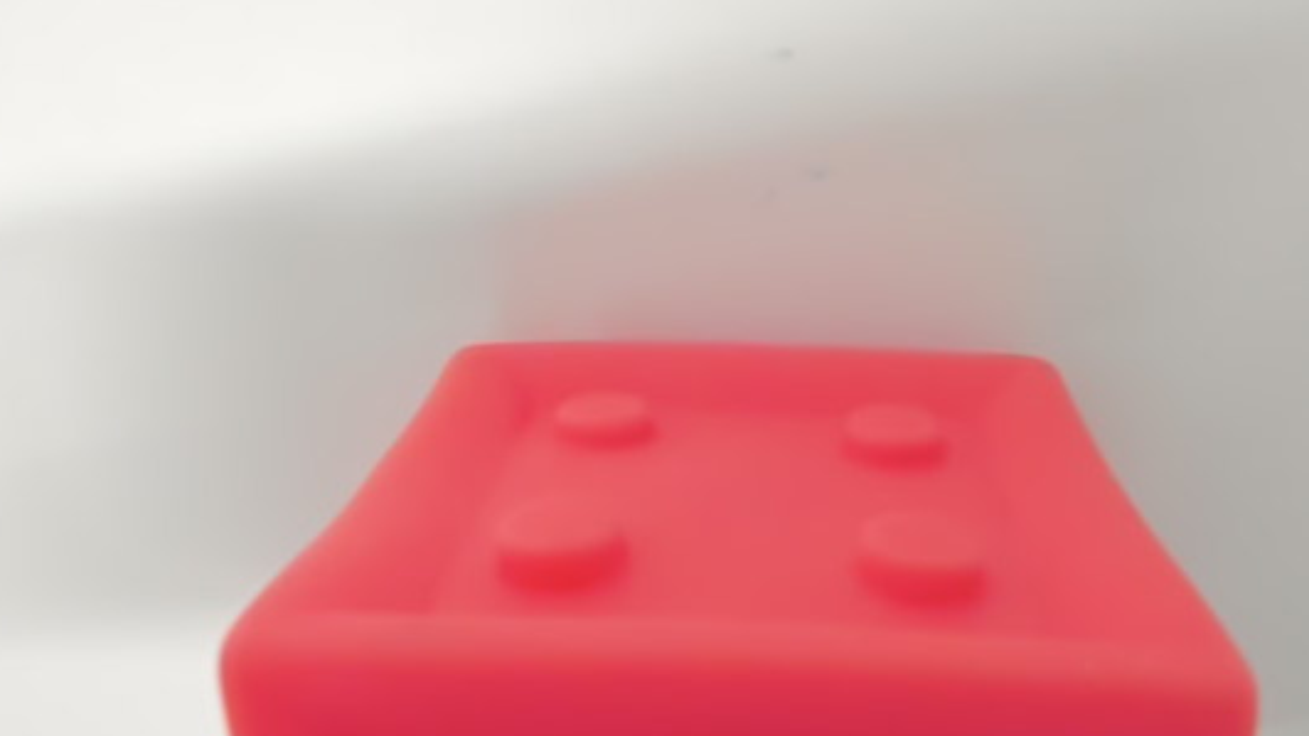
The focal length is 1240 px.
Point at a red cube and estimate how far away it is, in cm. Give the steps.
Location: (687, 648)
Opposite edges: (227, 647), (1231, 647)
Apparent size = 1231 − 227 = 1004 px
True size ≈ 5.5 cm
Distance = focal length × true size ÷ apparent size = 1240 × 5.5 ÷ 1004 = 6.8 cm
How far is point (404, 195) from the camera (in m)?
0.116
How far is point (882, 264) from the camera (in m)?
0.117
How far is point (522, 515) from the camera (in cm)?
7.6
